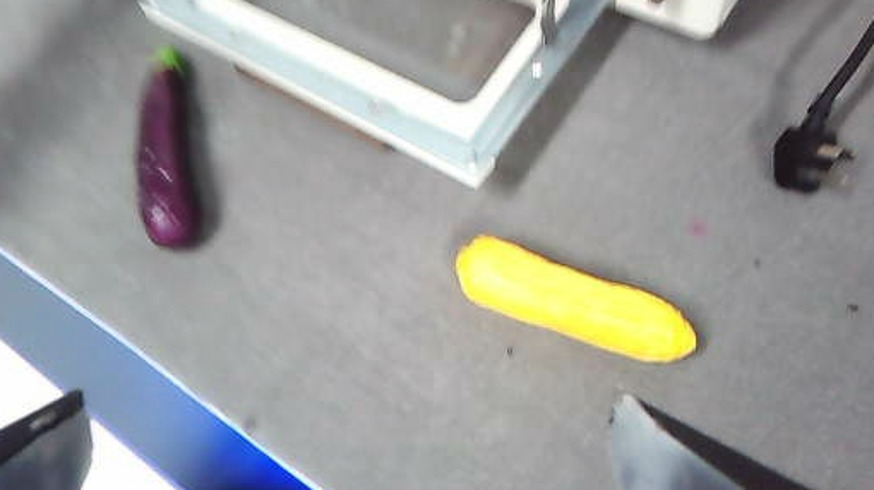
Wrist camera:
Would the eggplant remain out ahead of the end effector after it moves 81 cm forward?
no

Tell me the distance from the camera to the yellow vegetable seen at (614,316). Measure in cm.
41.2

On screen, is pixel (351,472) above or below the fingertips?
below

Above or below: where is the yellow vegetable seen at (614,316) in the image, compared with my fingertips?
above

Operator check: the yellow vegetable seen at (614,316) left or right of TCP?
right

